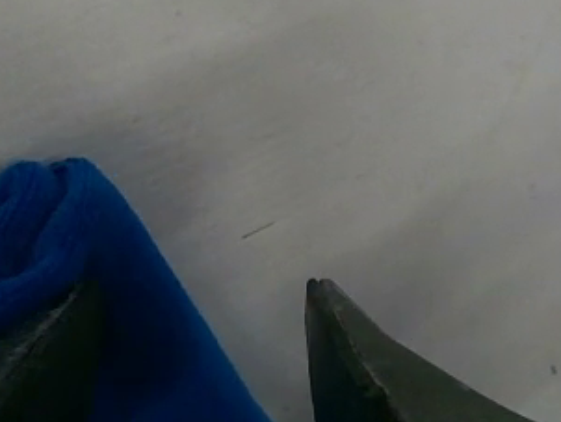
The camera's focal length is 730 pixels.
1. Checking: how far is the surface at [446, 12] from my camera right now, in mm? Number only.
196
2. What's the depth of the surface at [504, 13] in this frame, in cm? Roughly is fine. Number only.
21
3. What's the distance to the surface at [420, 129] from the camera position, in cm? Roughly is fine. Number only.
21
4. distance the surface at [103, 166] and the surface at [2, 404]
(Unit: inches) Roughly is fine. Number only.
3
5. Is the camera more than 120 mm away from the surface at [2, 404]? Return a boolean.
false
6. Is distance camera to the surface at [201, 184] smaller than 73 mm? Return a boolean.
false
